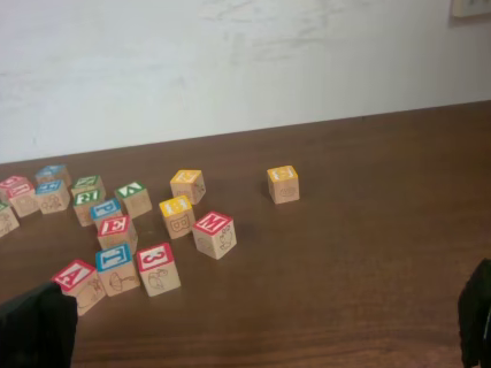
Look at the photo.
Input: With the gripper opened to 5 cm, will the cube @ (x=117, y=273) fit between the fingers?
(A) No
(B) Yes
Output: B
